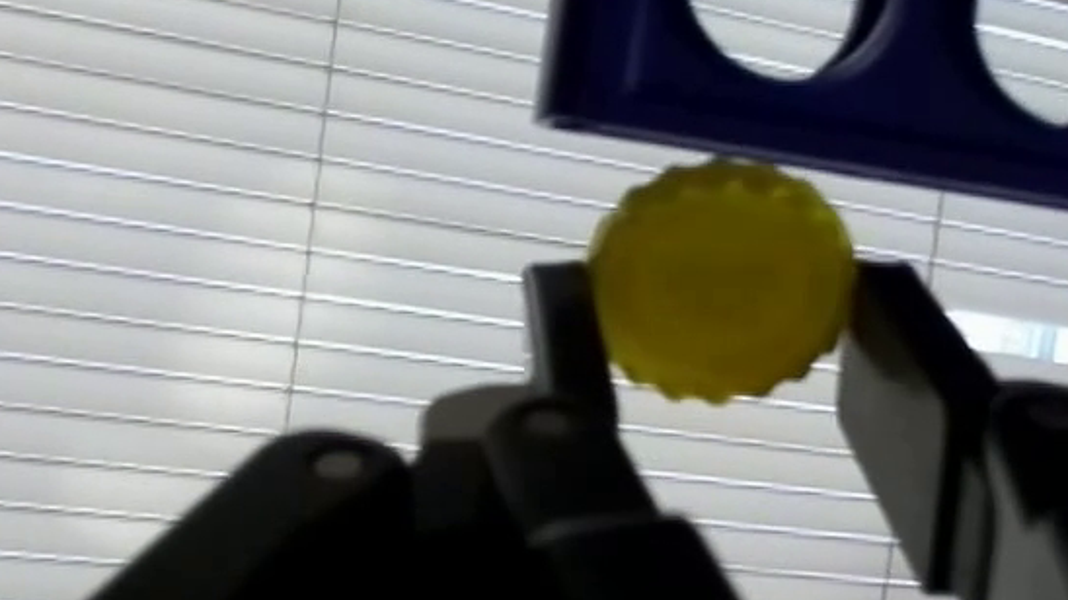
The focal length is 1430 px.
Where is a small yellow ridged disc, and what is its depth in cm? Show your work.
Position in the image: (725, 240)
Edges: (594, 304), (853, 255)
Apparent span = sqrt((853 - 594)^2 + (304 - 255)^2) = 264 px
True span: about 2.9 cm
Depth = focal length * true span / apparent span = 1430 * 2.9 / 264 = 15.7 cm
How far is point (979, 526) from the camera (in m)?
0.128
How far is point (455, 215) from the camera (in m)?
0.666
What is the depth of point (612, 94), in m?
0.164
